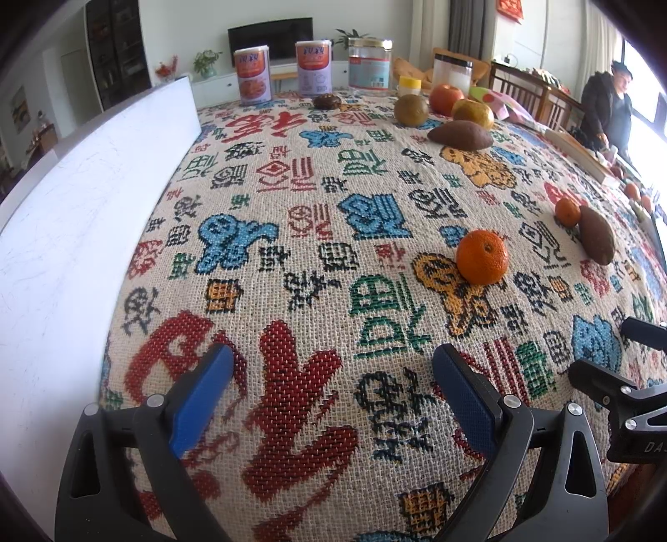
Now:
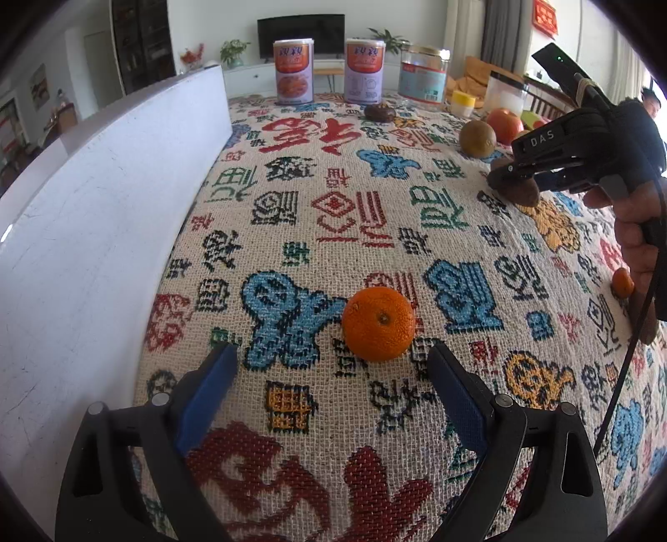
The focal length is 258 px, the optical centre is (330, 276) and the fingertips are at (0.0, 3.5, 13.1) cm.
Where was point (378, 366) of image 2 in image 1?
[292, 262]
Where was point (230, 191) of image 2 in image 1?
[196, 171]
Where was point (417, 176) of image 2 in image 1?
[348, 143]
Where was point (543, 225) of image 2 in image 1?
[470, 169]
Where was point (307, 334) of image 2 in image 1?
[241, 247]
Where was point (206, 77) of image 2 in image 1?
[176, 86]
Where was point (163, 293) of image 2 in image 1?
[143, 241]
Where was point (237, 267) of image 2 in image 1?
[198, 216]
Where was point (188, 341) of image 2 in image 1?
[158, 266]
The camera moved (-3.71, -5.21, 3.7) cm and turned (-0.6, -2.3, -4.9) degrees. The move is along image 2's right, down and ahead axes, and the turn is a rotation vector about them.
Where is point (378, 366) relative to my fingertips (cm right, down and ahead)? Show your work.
Match in image 1: (292, 262)
Lens distortion: small
Corrected for the turn = (292, 262) rotated by (0.6, 2.3, 4.9) degrees = (304, 257)
Disparity in y = 257 - 366 = -109 px
Pixels from centre = 257 - 276 = -19 px
Depth = (focal length * move down - pixels from centre * move ahead) / disparity = (258 * (-5.21) - (-19) * 3.7) / (-109) = (-1344.18 - (-70.3)) / (-109) = -1273.88 / (-109) = 11.7 cm
Right of the camera: about 2.3 cm
Down from the camera: about 4.3 cm
From the fingertips = (right, down, depth) - fingertips = (2.3, 4.3, 11.7) - (0.0, 3.5, 13.1) = (2.3, 0.8, -1.4) cm
Would the fingertips close on that exact spot? maybe
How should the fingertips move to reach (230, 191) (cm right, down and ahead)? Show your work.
Match in image 1: (196, 171)
Lens distortion: too large to triangulate
Depth: about 19.4 cm
Right of the camera: about -8.3 cm
Down from the camera: about -7.0 cm
From the fingertips = (right, down, depth) - fingertips = (-8.3, -7.0, 19.4) - (0.0, 3.5, 13.1) = (-8.3, -10.5, 6.3) cm
Would the fingertips close on that exact spot? no
